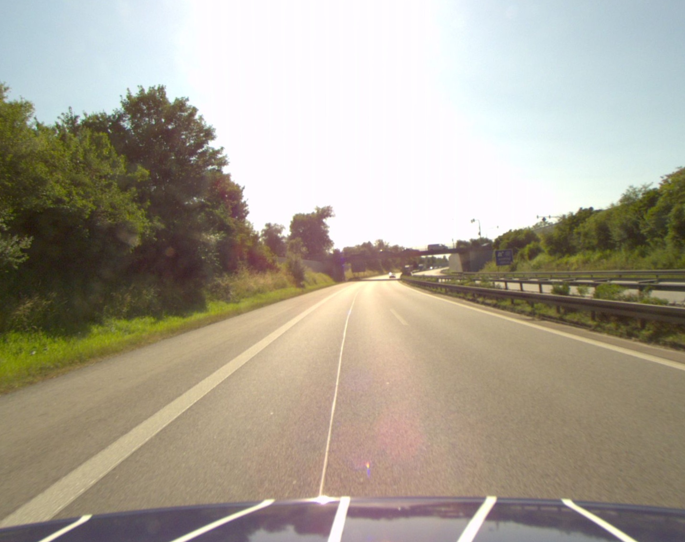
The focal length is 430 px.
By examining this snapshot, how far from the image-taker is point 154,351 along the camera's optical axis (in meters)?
9.91

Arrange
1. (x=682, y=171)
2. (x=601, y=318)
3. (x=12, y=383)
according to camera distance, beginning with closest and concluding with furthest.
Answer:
(x=12, y=383) → (x=601, y=318) → (x=682, y=171)

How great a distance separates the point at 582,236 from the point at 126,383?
50.2 meters

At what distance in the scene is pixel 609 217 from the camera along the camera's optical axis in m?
42.9

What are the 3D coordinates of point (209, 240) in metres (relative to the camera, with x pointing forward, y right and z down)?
(26.12, -8.00, -1.76)

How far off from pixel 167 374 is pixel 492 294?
1471 cm

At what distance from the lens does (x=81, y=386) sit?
22.7 feet

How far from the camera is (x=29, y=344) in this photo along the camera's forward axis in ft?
37.1

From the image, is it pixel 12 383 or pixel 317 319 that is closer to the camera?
pixel 12 383

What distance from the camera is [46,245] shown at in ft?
52.2

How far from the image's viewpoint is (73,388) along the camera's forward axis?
674cm

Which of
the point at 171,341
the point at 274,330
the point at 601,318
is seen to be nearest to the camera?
the point at 601,318

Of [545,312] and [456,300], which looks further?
[456,300]

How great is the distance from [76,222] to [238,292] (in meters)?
18.8

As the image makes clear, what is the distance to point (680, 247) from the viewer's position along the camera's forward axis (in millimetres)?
30986

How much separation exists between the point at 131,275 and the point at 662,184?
41038 millimetres

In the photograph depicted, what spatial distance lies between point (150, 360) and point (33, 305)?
5.86 meters

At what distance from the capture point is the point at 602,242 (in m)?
42.7

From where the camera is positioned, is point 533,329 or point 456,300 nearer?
point 533,329

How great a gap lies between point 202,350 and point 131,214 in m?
10.0

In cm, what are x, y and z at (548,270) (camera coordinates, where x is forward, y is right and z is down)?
(5189, 2488, -1)

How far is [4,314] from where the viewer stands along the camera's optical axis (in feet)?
37.5

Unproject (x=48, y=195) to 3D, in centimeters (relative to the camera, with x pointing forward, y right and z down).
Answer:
(1345, -907, -231)
